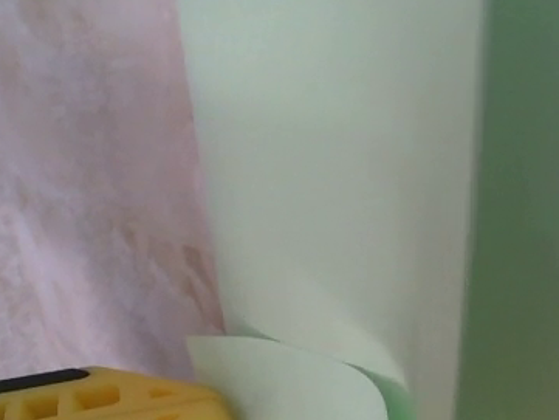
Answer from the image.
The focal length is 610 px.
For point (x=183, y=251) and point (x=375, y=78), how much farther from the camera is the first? Around 7 cm, I think.
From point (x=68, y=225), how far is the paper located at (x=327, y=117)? They're about 14 cm apart.
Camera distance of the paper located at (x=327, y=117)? Roughly 10 cm.
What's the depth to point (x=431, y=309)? It's roughly 9 cm from the lens.
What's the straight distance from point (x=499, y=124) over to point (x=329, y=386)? That's roughly 6 cm.
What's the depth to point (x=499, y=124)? Maybe 8 cm.
